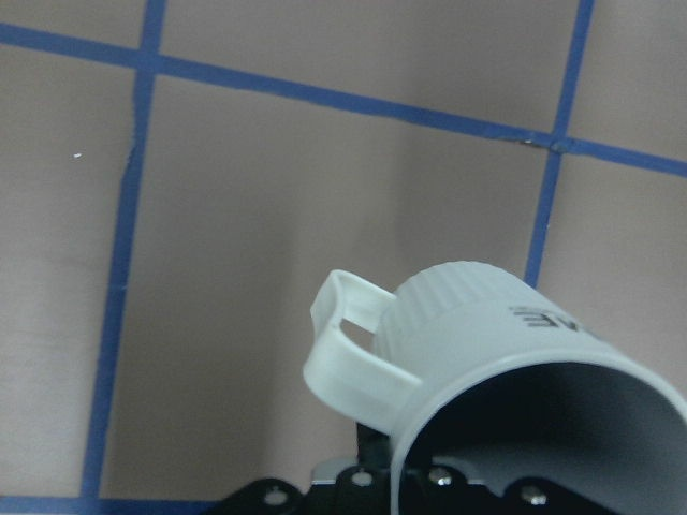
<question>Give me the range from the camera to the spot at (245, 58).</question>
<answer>26.8 centimeters</answer>
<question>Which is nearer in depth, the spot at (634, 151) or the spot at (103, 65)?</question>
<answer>the spot at (103, 65)</answer>
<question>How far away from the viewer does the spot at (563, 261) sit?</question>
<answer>31.8 centimeters</answer>
